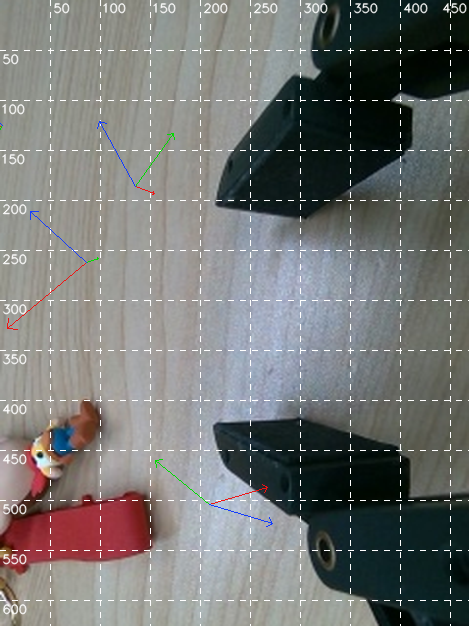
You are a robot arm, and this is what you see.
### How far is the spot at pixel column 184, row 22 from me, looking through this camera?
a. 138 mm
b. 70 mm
a

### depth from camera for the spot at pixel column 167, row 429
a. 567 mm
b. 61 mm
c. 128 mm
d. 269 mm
c

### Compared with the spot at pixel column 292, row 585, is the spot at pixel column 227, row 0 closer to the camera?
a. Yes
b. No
b

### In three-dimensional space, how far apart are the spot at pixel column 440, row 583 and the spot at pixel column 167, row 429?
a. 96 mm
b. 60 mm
a

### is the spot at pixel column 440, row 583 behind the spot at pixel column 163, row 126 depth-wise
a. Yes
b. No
b

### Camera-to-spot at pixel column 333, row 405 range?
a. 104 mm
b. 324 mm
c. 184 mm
a

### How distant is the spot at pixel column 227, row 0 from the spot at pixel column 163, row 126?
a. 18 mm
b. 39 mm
b

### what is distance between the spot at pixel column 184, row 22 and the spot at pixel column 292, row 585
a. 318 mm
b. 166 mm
b

